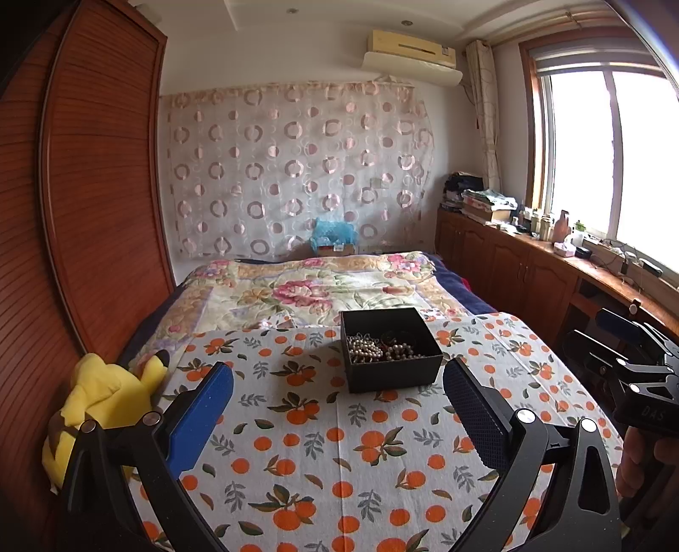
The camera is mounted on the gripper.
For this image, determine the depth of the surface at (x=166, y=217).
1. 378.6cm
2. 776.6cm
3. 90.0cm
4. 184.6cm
4. 184.6cm

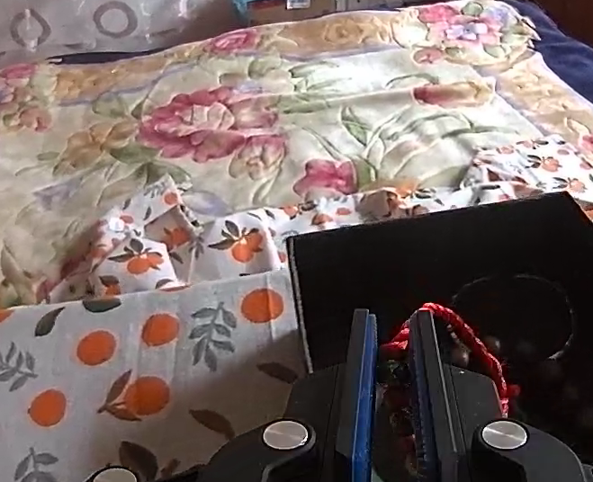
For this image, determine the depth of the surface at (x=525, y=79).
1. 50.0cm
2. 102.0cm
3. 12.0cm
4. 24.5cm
2. 102.0cm

